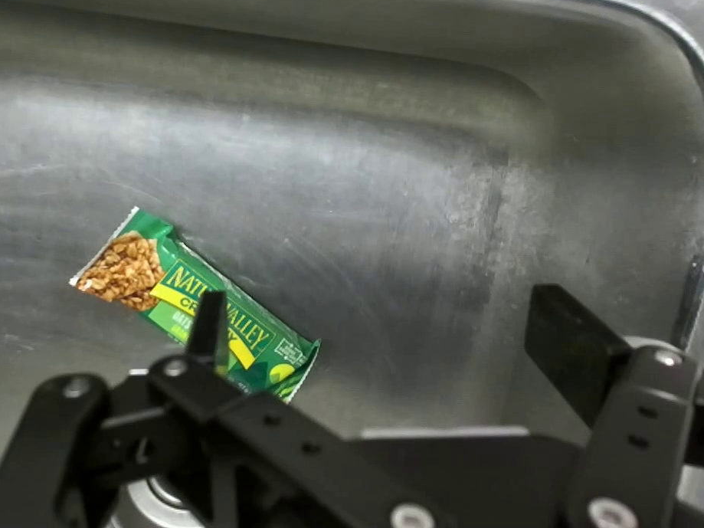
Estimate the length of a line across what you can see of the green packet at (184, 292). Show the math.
True size: about 12.9 cm
Endpoints: (105, 244), (309, 369)
Size in pixels = sqrt((309 - 105)^2 + (369 - 244)^2) = 239 px
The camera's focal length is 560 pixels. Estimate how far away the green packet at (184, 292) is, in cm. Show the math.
Depth = focal length * true size / size in pixels = 560 * 12.9 / 239 = 30.2 cm
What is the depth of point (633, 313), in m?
0.21
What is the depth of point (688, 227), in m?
0.19
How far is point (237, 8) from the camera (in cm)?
22.1
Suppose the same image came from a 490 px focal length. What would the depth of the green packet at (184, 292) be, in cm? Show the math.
Depth = focal length * true size / size in pixels = 490 * 12.9 / 239 = 26.4 cm
